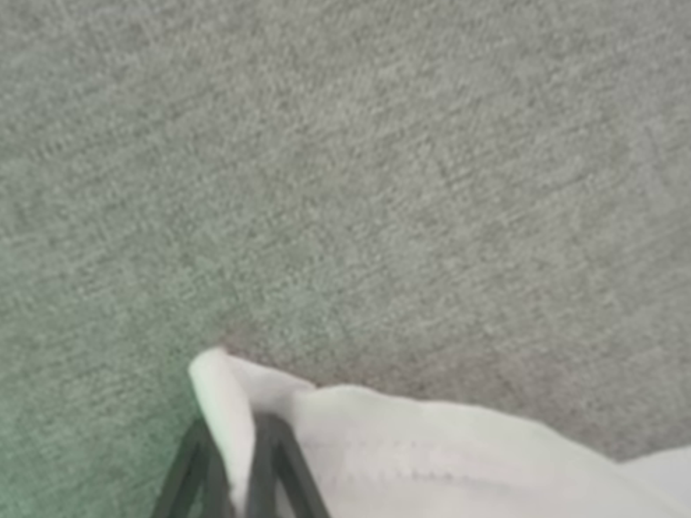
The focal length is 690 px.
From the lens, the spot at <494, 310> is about 111 millimeters away.
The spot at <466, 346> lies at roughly 110 millimeters from the camera.
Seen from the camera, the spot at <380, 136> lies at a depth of 107 millimeters.
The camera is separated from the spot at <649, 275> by 119 millimeters.
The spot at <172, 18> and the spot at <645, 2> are 74 millimeters apart.
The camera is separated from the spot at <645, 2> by 117 millimeters.
